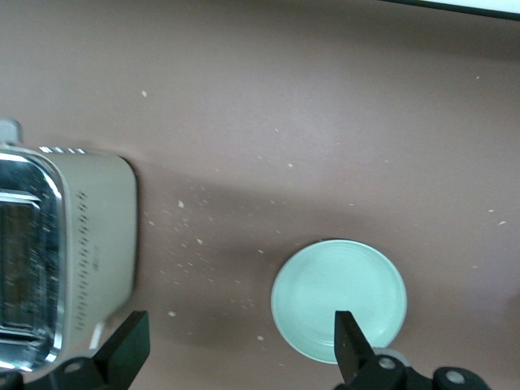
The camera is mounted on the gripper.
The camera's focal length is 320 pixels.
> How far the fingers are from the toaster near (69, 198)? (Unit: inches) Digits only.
10.3
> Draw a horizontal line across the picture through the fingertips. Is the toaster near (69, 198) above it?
yes
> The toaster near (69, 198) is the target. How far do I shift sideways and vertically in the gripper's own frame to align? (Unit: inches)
left by 7.6 / up by 1.9
